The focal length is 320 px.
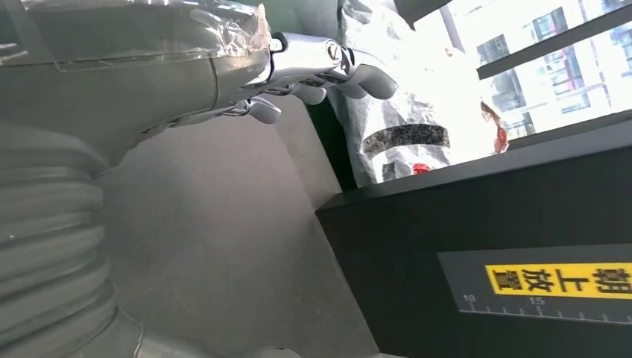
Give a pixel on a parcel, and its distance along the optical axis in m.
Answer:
(402,127), 0.323 m

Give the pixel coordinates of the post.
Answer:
[406, 101]

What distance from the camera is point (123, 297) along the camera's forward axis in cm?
15.2

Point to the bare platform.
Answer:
(209, 223)

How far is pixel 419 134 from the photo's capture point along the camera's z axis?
32.4cm
